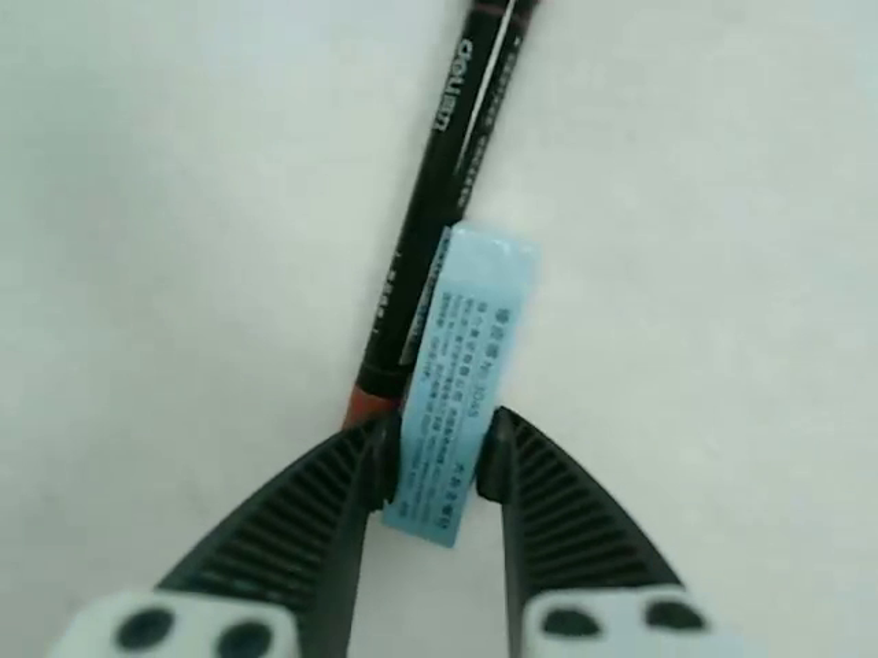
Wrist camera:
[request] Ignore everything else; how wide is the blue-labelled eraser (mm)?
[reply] 17 mm.
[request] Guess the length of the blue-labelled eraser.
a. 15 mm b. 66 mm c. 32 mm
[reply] b
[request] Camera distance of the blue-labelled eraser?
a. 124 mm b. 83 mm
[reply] a
